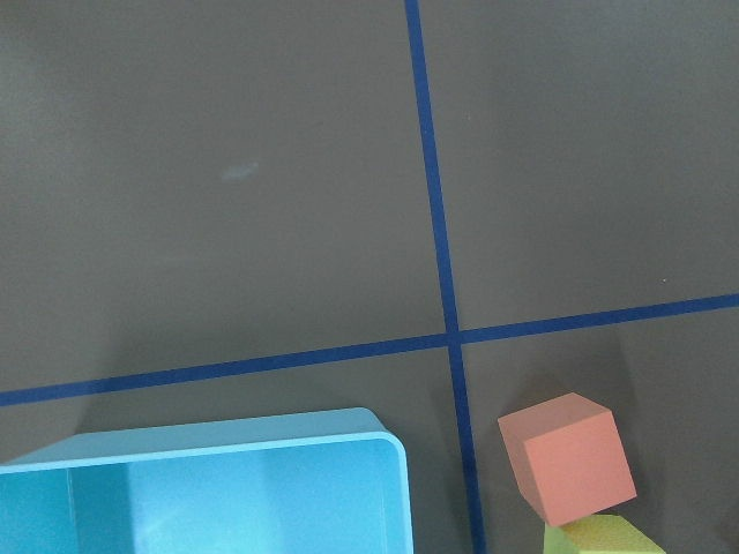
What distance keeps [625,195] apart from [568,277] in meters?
0.079

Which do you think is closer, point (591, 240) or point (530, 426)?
point (530, 426)

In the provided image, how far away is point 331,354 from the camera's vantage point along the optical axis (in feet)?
1.324

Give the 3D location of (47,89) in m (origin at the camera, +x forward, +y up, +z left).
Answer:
(0.391, 0.139, 0.236)

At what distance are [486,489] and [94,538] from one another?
0.291 m

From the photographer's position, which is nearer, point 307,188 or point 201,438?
point 201,438

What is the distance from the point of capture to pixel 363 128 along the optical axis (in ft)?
1.330

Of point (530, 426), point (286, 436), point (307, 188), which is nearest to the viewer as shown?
point (286, 436)

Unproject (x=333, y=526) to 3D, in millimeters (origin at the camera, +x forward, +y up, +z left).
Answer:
(400, -185, 27)

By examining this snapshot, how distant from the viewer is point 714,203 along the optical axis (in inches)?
16.64

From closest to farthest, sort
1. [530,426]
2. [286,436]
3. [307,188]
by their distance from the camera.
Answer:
[286,436], [530,426], [307,188]

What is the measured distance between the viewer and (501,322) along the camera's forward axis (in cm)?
41.2

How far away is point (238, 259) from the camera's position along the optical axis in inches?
15.72

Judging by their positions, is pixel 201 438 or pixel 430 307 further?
pixel 430 307

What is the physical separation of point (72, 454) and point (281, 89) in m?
0.283

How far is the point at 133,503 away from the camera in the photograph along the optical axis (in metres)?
0.390

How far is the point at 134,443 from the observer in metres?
0.336

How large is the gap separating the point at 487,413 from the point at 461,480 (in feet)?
0.180

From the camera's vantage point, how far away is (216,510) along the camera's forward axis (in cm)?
39.4

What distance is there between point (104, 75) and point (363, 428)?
315mm

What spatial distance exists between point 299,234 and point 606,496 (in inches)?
10.99

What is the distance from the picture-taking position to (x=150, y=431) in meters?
0.382

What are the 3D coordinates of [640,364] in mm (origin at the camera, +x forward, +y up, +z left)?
(418, -66, -211)
